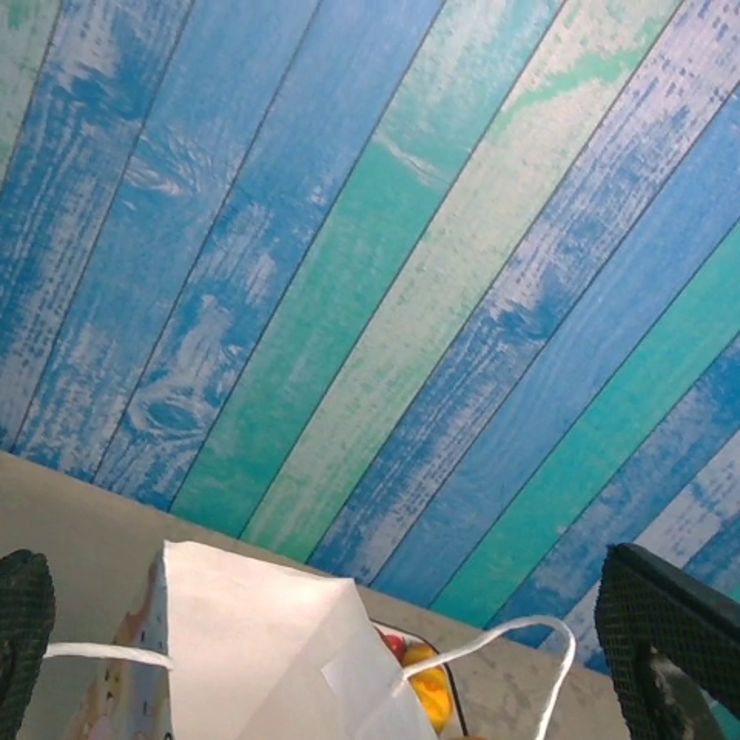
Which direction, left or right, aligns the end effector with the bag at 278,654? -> left
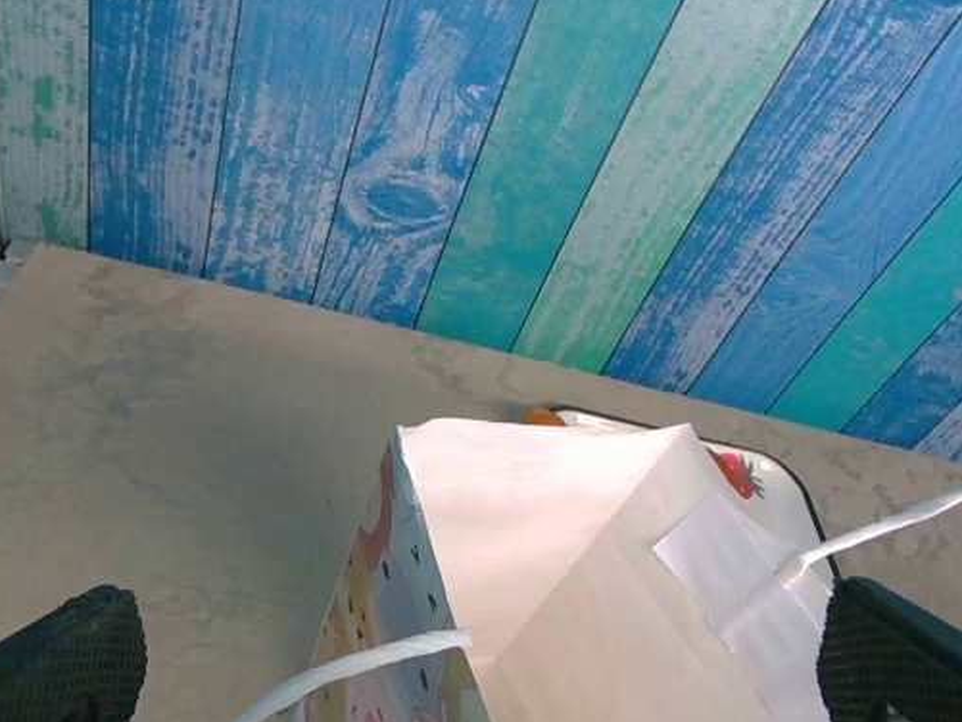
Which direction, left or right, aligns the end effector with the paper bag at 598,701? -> right
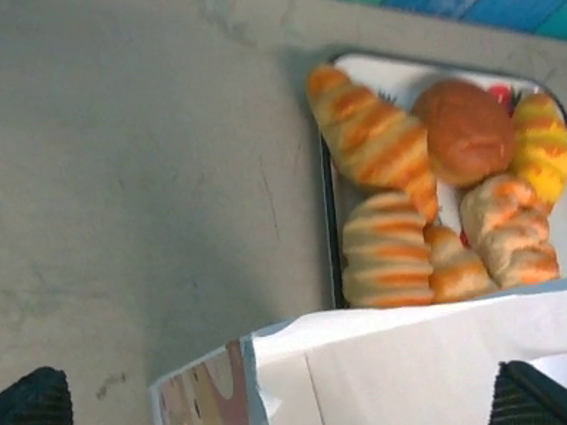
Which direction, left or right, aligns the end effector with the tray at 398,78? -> right
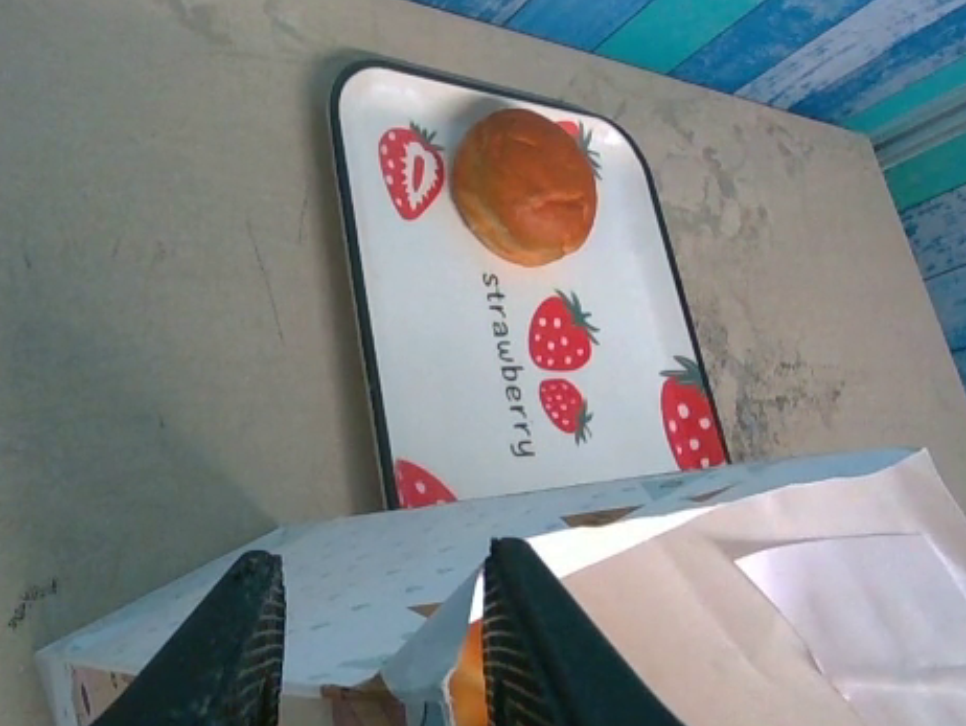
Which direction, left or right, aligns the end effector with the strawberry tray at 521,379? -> right
